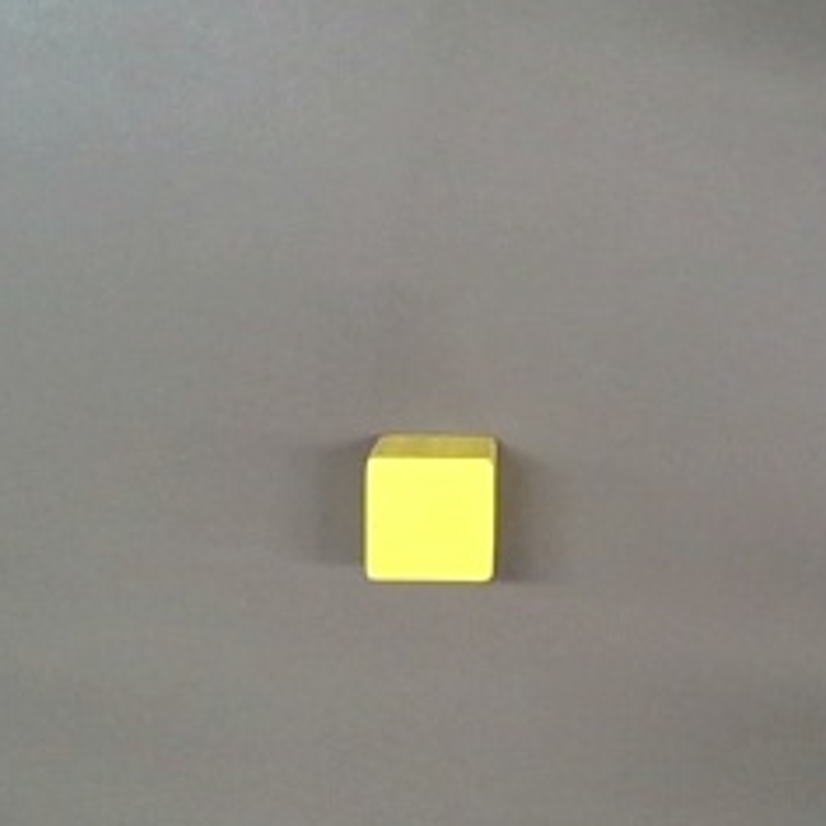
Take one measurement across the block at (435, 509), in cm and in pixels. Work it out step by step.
Real size ≈ 5.3 cm
Opposite edges: (362, 509), (498, 509)
Size in pixels = 498 - 362 = 136 px
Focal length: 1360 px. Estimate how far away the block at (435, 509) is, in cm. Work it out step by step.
Distance = focal length × real size / size in pixels = 1360 × 5.3 / 136 = 53.0 cm
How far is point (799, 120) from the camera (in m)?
0.550
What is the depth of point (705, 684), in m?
0.586
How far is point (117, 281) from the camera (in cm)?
56.0
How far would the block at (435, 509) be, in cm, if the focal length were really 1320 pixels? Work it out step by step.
Distance = focal length × real size / size in pixels = 1320 × 5.3 / 136 = 51.4 cm
